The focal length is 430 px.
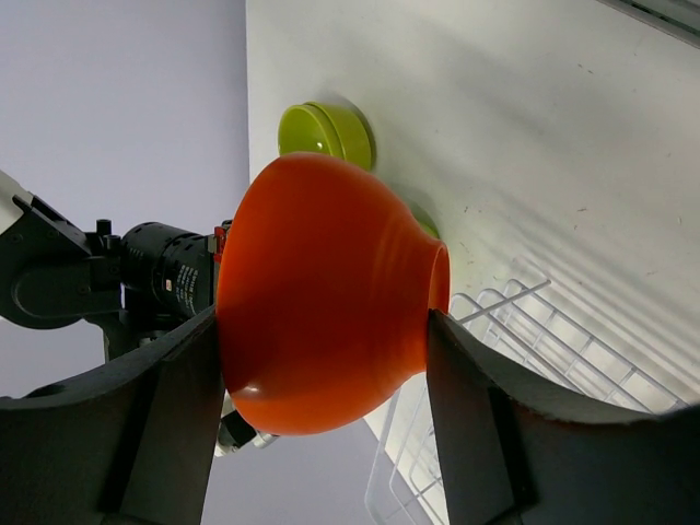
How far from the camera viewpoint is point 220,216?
92.3 centimetres

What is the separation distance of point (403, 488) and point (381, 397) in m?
0.665

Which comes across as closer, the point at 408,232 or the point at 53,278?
the point at 408,232

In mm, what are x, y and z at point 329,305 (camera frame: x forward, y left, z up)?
(124, 5, -12)

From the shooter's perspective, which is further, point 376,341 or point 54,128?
point 54,128

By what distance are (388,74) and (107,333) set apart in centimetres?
32.9

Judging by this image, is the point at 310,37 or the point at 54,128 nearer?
the point at 310,37

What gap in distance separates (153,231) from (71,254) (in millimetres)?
58

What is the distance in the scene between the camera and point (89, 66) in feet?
1.916

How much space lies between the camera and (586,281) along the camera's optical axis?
0.311 metres

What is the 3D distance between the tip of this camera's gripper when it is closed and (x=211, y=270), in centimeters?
12.3

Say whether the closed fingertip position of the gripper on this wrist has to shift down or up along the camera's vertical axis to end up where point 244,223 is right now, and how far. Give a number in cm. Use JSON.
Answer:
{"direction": "up", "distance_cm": 3.0}

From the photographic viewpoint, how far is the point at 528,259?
34.9 cm

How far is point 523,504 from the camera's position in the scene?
0.067 m

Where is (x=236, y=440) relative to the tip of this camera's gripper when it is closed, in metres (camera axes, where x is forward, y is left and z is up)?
(0.130, 0.067, -0.097)

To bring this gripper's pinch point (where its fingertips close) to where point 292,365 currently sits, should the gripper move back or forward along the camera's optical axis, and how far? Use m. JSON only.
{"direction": "back", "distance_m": 0.025}

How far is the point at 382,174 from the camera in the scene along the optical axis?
1.548 feet

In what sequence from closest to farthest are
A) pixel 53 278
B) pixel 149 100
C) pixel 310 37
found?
pixel 53 278 → pixel 310 37 → pixel 149 100

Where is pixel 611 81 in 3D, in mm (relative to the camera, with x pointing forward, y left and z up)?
(253, -157, 110)

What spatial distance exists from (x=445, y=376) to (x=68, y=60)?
67.5cm

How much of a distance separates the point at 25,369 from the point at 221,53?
0.631 m

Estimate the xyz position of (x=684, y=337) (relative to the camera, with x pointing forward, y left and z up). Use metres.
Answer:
(0.269, -0.213, -0.046)

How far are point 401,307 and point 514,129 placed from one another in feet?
0.801

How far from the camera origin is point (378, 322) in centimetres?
12.8

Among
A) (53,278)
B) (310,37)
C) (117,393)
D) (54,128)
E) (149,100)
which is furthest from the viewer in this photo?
(149,100)

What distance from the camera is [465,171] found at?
0.372 m

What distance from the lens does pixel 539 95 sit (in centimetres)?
29.2
